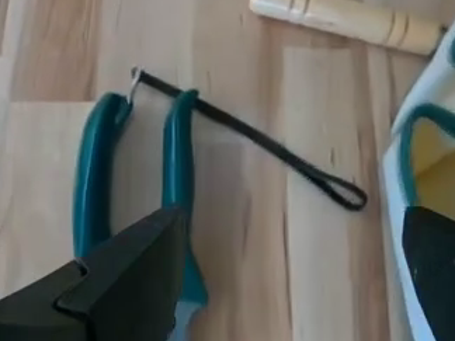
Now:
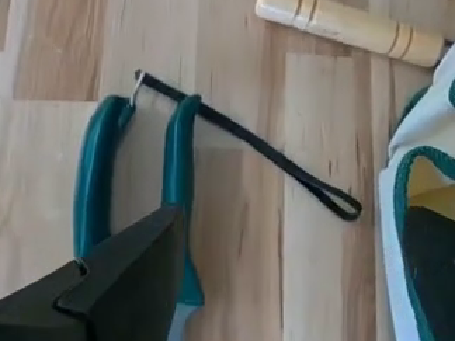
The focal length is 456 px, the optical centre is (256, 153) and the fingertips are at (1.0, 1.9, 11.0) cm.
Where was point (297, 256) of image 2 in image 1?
[302, 250]
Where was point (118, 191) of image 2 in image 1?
[117, 189]
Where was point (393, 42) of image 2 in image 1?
[390, 30]
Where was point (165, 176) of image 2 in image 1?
[164, 172]
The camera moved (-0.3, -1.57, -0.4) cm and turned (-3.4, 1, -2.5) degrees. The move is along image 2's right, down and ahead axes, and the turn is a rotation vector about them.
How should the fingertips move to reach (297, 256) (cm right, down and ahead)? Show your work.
Match in image 1: (302, 250)
Lens distortion: small
Without the rotation = (302, 250) rotated by (3.4, -1, 2.5) degrees = (290, 224)
Parallax in y = 224 - 256 = -32 px
Pixels from centre = 224 - 153 = 71 px
Depth = (focal length * move down - pixels from centre * move ahead) / parallax = (456 * (-1.57) - 71 * (-0.4)) / (-32) = (-715.92 - (-28.4)) / (-32) = -687.52 / (-32) = 21.5 cm
Right of the camera = (x - centre x) * depth / focal length = (297 - 256) * 21.5 / 456 = 1.9 cm
Down from the camera = (y - centre y) * depth / focal length = (256 - 153) * 21.5 / 456 = 4.9 cm
From the fingertips = (right, down, depth) - fingertips = (1.9, 4.9, 21.5) - (1.0, 1.9, 11.0) = (0.9, 3.0, 10.5) cm
Is that point where the fingertips would close? no
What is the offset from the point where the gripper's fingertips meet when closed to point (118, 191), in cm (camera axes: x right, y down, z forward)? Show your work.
Match in image 1: (117, 189)
Lens distortion: small
Without the rotation = (117, 189) rotated by (3.4, -1, 2.5) degrees = (108, 156)
Parallax in y = 156 - 191 = -35 px
Pixels from centre = 156 - 153 = 3 px
Depth = (focal length * move down - pixels from centre * move ahead) / parallax = (456 * (-1.57) - 3 * (-0.4)) / (-35) = (-715.92 - (-1.2)) / (-35) = -714.72 / (-35) = 20.4 cm
Right of the camera = (x - centre x) * depth / focal length = (118 - 256) * 20.4 / 456 = -6.2 cm
Down from the camera = (y - centre y) * depth / focal length = (191 - 153) * 20.4 / 456 = 1.7 cm
From the fingertips = (right, down, depth) - fingertips = (-6.2, 1.7, 20.4) - (1.0, 1.9, 11.0) = (-7.2, -0.2, 9.4) cm
Is that point where the fingertips would close? no
